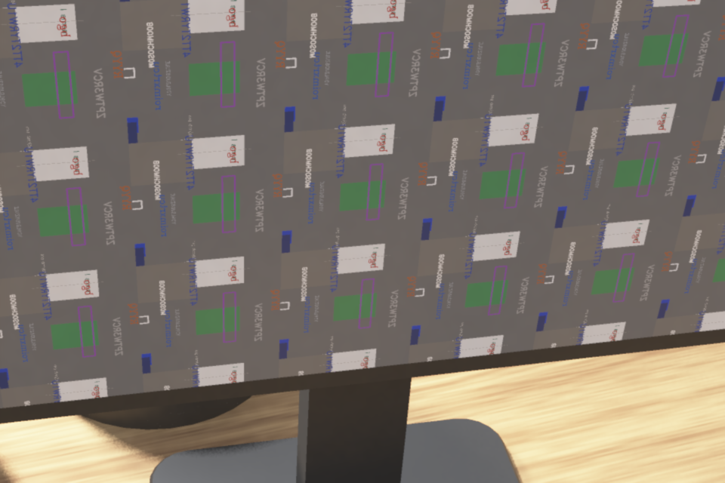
Please tell me the depth of point (314, 295) as seen from the camera. Reply in plain English.
Answer:
It's about 64.5 centimeters away.
Depth reading at point (479, 374)? Reply in plain English.
Answer:
I'd say 89.9 centimeters.
Depth of point (362, 478) from the viewer? Reply in plain English.
Answer:
Its depth is about 74.9 centimeters.
Say how far point (314, 295) is from point (124, 333). Reply in plain English.
Answer:
Around 9.2 centimeters.
Estimate how far from the lens point (99, 268) is. Reply in plain English.
Answer:
Somewhere near 60.8 centimeters.
